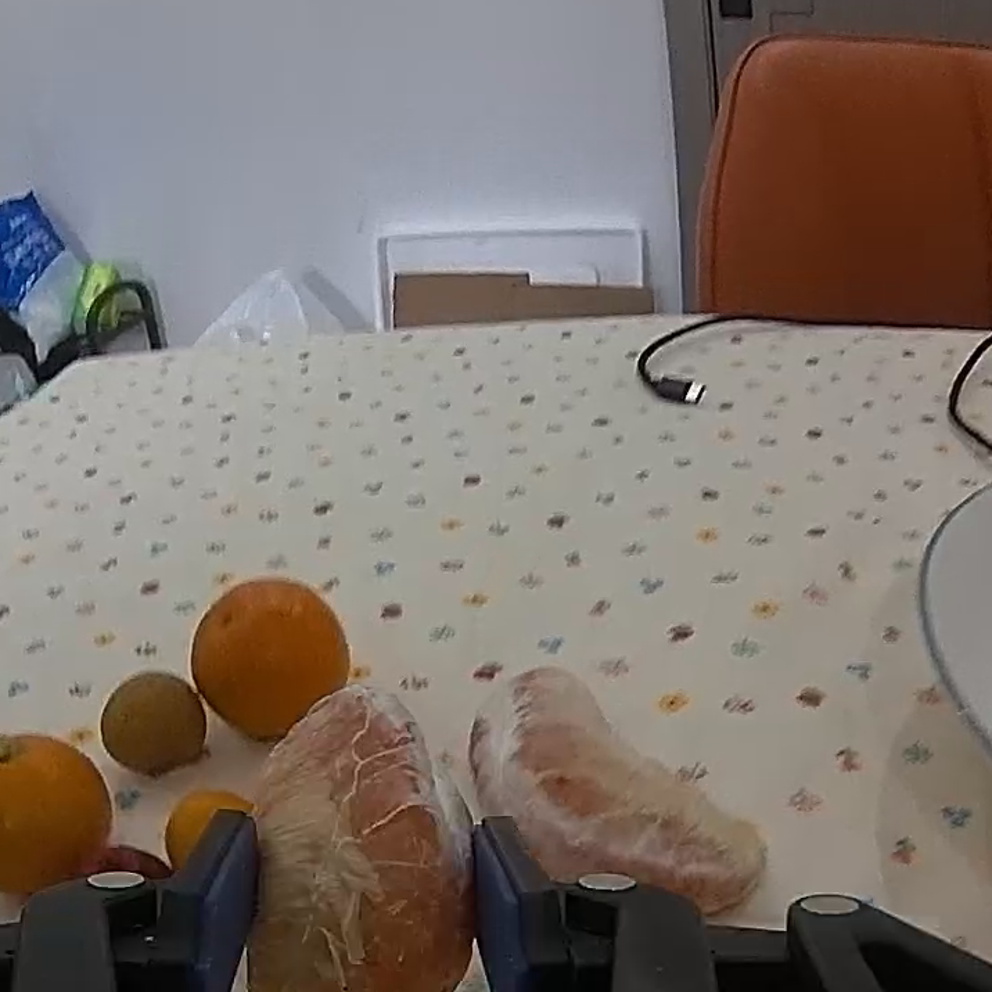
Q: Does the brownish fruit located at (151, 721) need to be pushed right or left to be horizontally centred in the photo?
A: right
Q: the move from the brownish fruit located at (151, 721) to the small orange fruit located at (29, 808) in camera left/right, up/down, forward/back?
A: 2 centimetres to the left, 1 centimetre down, 4 centimetres back
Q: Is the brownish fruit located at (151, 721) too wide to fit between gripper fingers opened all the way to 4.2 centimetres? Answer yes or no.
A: no
